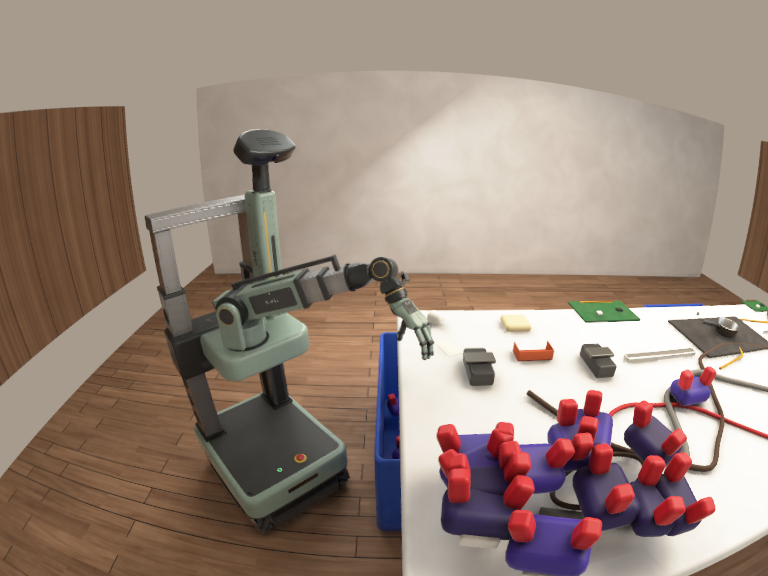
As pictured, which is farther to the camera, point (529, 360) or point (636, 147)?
point (636, 147)

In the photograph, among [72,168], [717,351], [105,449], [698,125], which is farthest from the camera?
[698,125]

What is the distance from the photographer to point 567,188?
3511 millimetres

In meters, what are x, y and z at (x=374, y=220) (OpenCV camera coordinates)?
(-0.092, -0.656, 3.696)

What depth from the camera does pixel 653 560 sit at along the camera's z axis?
1.532ft

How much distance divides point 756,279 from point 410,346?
5.617 meters

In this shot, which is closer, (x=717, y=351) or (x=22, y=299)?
(x=717, y=351)

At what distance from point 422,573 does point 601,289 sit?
146.32 inches

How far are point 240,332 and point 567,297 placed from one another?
3.104 metres

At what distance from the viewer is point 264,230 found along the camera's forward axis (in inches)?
49.17

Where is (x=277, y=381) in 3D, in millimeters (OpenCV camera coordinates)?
(-467, 410, 1611)

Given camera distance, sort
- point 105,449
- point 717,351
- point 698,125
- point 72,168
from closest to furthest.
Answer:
point 717,351, point 105,449, point 72,168, point 698,125

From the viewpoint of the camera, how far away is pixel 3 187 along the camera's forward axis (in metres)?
1.856

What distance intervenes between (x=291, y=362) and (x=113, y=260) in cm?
263.7

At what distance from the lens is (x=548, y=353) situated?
111.4 centimetres

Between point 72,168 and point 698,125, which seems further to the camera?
point 698,125

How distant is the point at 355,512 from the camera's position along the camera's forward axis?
1405 millimetres

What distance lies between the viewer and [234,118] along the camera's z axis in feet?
10.811

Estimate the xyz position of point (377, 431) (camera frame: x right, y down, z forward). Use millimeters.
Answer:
(-23, 497, 1270)

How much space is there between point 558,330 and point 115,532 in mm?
2010

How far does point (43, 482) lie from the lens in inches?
49.04

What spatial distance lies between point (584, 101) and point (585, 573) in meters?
3.913

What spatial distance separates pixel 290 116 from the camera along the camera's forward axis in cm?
330.0
